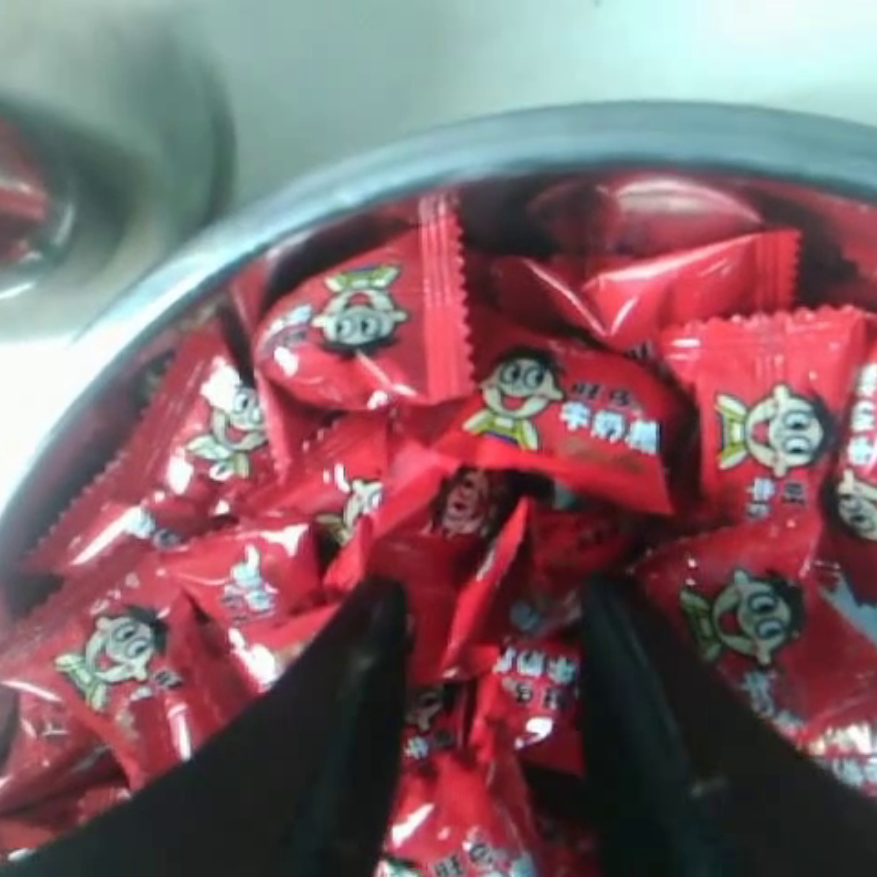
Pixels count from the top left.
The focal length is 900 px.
* **EE-frame vertical error the steel bowl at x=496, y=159:** up by 5.9 cm
* **forward fingertip travel left to the steel bowl:** 2.6 cm
